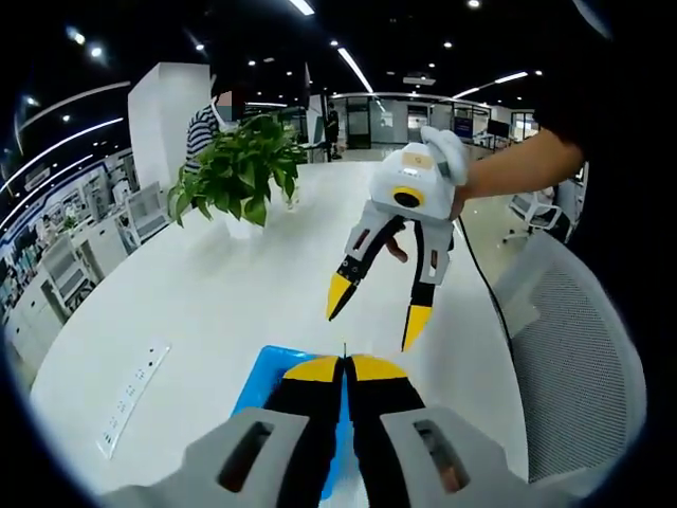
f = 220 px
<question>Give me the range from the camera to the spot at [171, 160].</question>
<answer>Approximately 81.1 inches</answer>
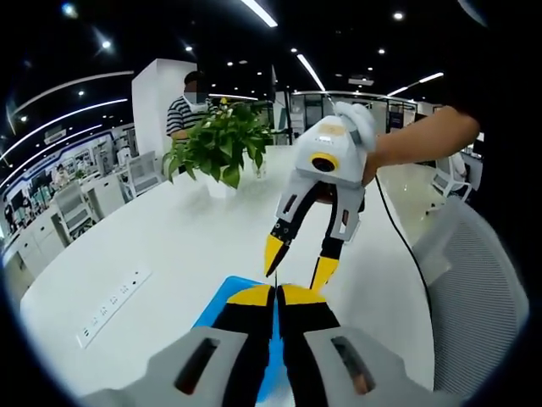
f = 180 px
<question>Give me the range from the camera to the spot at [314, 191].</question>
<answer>Approximately 8.3 inches</answer>
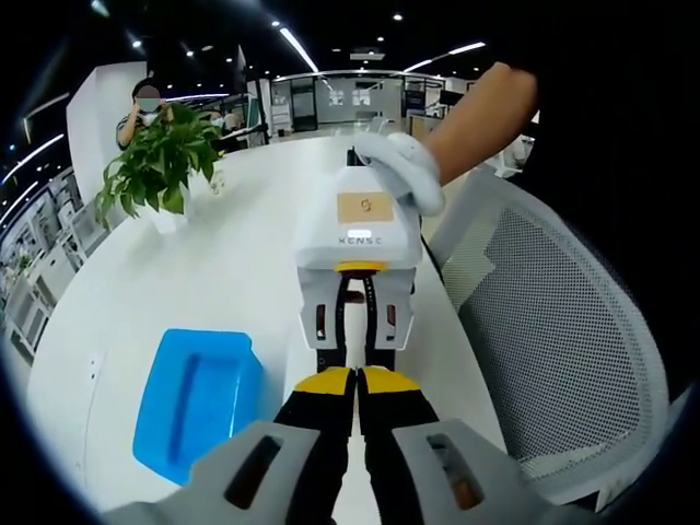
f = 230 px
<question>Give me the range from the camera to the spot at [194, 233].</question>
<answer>Approximately 18.6 inches</answer>
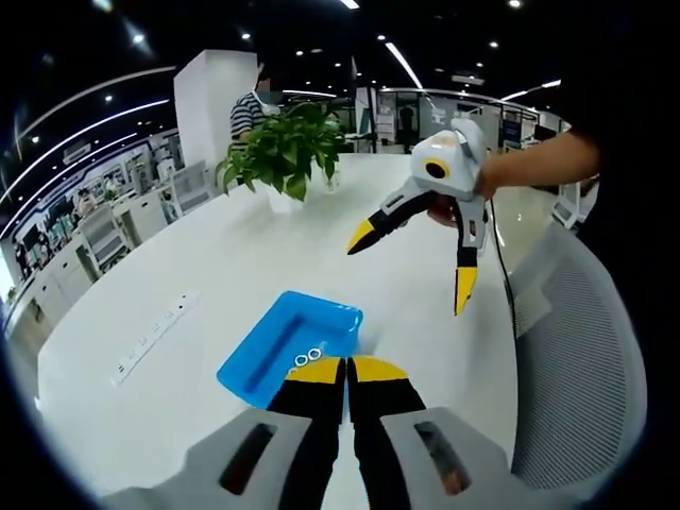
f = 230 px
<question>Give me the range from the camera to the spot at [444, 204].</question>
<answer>Approximately 10.3 inches</answer>
